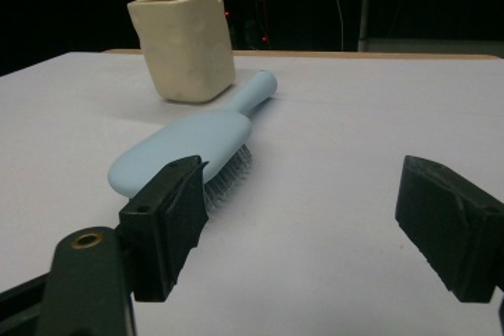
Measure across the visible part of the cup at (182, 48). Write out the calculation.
Actual size ≈ 9.7 cm
Opposite edges: (144, 56), (230, 39)
Apparent size = √((230 − 144)² + (56 − 39)²) = 88 px
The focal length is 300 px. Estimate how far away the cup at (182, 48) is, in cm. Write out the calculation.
Distance = focal length × actual size ÷ apparent size = 300 × 9.7 ÷ 88 = 33.1 cm
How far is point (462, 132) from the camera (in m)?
0.245
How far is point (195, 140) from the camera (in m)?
0.201
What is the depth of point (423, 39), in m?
1.493
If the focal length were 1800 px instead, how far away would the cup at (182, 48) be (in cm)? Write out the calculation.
Distance = focal length × actual size ÷ apparent size = 1800 × 9.7 ÷ 88 = 198.4 cm
